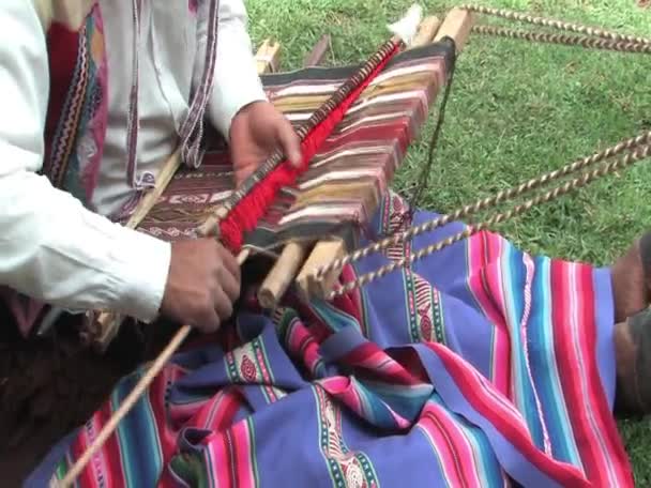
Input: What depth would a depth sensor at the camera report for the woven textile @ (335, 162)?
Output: 6.9 ft
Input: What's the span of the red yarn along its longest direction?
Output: 1.2 ft
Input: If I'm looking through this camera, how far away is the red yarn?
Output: 6.9 ft
